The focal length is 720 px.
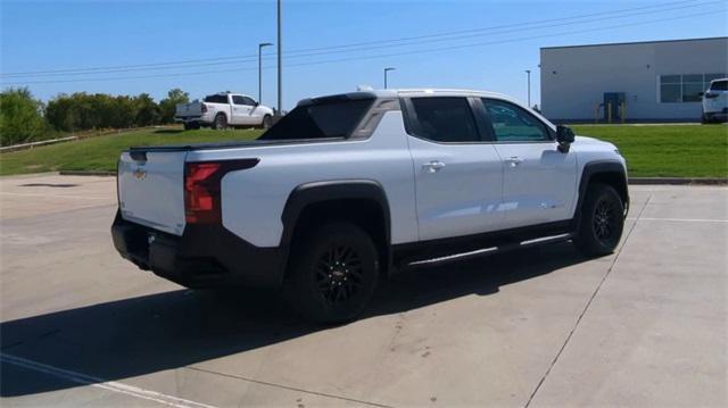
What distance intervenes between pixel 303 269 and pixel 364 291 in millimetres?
618

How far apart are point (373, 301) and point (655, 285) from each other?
2.58 metres

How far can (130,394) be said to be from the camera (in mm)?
4438

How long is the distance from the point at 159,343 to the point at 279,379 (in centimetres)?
128

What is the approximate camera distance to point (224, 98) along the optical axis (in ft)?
108

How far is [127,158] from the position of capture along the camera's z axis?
596 cm

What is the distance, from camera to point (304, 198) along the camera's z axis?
17.2 ft

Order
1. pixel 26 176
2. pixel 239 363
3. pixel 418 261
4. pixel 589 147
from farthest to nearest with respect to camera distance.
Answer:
pixel 26 176 > pixel 589 147 > pixel 418 261 > pixel 239 363

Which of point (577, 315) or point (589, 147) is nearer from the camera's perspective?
point (577, 315)

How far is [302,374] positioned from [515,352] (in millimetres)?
1460

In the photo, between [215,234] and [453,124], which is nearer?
[215,234]

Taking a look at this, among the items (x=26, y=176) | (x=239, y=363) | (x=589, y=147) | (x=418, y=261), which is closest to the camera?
(x=239, y=363)

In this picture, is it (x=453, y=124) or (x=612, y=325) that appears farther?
(x=453, y=124)

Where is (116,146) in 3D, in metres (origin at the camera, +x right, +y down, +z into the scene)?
(-10.20, -2.39, 29.89)

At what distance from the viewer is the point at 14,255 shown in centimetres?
932

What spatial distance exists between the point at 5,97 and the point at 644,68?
141 feet

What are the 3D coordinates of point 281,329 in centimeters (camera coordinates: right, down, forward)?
(-65, 98, 568)

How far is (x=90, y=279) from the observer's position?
305 inches

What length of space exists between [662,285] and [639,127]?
20390 millimetres

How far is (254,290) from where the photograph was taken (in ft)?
22.6

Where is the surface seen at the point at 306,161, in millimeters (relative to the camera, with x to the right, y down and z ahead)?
(-422, -309, 5320)

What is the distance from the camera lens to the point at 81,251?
936 centimetres

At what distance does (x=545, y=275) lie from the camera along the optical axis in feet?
23.3
